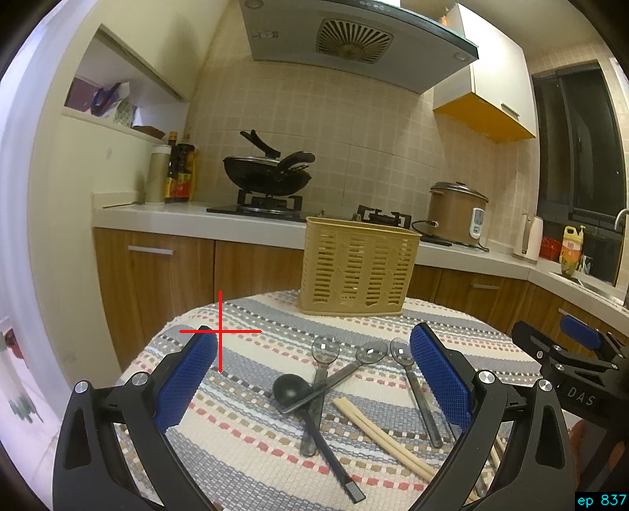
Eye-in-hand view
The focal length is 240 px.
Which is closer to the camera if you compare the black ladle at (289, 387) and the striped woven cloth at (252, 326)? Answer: The black ladle.
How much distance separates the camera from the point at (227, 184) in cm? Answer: Around 103.7 centimeters.
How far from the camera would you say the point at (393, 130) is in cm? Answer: Around 104.6 centimeters.
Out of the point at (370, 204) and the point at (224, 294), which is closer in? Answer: The point at (224, 294).
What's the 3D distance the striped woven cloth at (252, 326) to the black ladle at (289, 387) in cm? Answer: Around 13.8 centimeters.
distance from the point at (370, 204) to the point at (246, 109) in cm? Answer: Around 76.6 centimeters.
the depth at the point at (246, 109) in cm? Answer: Around 95.2 centimeters.
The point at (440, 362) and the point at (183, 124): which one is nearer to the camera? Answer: The point at (440, 362).
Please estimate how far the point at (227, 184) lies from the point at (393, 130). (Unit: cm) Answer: Around 85.8 centimeters.
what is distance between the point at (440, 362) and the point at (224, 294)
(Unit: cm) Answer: Around 56.1 centimeters.
